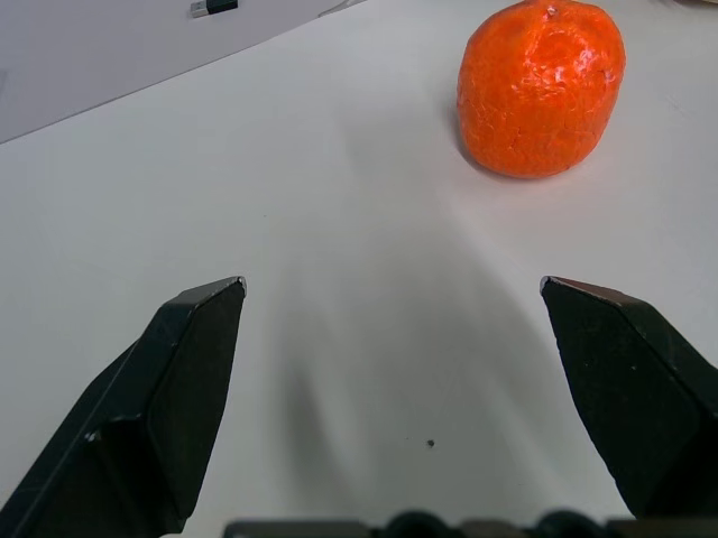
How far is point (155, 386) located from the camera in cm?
6.3

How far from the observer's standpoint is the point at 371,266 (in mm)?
194

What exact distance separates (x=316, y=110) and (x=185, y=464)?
22.3cm

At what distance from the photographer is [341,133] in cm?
24.0

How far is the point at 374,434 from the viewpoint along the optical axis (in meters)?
0.157

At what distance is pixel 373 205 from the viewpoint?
8.34 inches

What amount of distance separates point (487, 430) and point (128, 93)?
31.3 centimetres

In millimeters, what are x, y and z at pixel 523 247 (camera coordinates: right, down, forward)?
(70, -10, 186)

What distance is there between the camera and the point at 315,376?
17.2 centimetres

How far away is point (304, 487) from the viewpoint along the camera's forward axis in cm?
15.2

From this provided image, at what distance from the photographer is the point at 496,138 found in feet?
0.606

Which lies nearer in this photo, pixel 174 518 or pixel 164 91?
pixel 174 518

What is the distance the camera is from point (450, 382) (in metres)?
0.161

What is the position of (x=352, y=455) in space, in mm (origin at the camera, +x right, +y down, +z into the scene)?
(-2, 65, 155)

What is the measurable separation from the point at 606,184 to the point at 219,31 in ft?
0.930

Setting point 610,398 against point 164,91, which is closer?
point 610,398

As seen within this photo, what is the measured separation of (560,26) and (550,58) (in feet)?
0.039

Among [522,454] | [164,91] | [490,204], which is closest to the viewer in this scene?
[522,454]

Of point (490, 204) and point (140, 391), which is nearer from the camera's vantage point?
point (140, 391)

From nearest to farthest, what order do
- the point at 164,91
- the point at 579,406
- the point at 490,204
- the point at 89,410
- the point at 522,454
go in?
the point at 89,410 → the point at 579,406 → the point at 522,454 → the point at 490,204 → the point at 164,91

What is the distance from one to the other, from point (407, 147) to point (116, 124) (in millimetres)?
198

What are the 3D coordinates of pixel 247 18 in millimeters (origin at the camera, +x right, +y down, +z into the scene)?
(-81, -188, 325)

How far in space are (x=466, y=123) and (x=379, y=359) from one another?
0.354 ft
